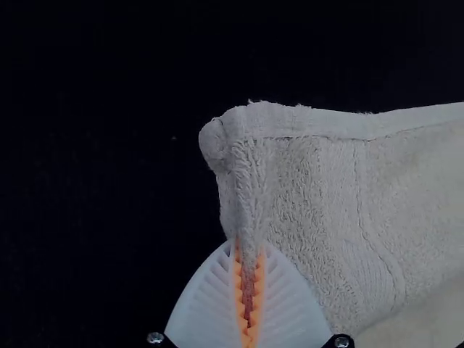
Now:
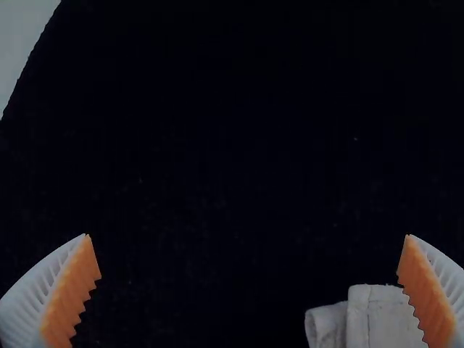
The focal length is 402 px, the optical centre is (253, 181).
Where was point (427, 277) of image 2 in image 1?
on the gripper
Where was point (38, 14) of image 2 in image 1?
out of view
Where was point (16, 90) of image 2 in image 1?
out of view
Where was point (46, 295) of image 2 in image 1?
on the gripper
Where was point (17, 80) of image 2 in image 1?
out of view
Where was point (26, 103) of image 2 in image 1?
out of view
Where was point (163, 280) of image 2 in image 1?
out of view
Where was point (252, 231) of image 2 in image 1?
[68, 283]
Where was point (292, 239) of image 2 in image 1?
[111, 285]
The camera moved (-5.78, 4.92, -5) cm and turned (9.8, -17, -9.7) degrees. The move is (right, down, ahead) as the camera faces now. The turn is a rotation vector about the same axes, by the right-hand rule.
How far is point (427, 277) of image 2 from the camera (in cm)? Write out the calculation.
In image 1: it moves with the camera, so can't triangulate
Depth by eye ≈ 10.3 cm
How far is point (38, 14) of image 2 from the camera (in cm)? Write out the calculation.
In image 1: out of view, so can't triangulate
Depth by eye ≈ 38.9 cm
